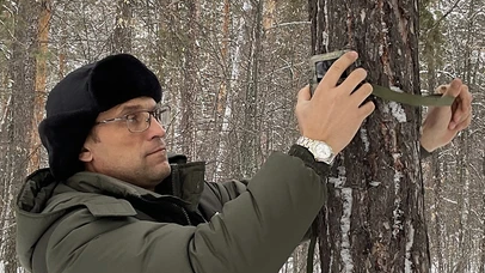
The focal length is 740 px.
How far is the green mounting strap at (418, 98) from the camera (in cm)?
198.4
